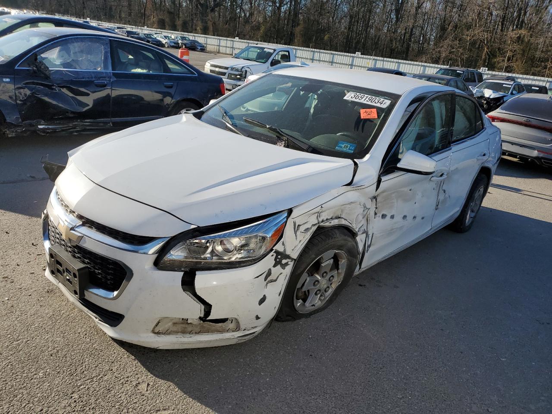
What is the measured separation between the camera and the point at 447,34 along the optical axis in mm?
46344

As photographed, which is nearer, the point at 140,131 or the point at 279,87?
the point at 140,131

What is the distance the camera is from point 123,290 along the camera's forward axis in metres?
2.27

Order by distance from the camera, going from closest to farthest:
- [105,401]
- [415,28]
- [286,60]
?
[105,401]
[286,60]
[415,28]

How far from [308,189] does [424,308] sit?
162 centimetres

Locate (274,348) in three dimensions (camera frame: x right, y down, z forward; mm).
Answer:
(-10, 897, 2850)

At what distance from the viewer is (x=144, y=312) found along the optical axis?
7.48ft

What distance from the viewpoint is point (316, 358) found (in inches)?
110

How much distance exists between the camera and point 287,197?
2.58 metres

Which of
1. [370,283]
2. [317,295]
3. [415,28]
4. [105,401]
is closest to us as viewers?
[105,401]

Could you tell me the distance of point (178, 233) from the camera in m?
2.27

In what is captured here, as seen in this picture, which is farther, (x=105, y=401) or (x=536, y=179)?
(x=536, y=179)

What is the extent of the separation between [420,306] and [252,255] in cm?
186

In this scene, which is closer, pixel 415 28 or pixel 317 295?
pixel 317 295

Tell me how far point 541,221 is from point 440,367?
4.24 meters

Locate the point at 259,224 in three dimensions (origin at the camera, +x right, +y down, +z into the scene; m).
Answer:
(-0.09, 0.09, 2.43)

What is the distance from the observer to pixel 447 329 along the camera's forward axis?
3346 millimetres

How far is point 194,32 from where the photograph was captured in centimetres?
6781

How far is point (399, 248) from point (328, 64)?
119 ft

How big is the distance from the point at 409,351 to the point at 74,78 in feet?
18.4

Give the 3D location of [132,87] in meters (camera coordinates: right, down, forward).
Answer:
(-2.18, -1.81, 6.80)

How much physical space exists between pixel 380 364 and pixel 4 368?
2157mm

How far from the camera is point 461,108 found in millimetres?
4574
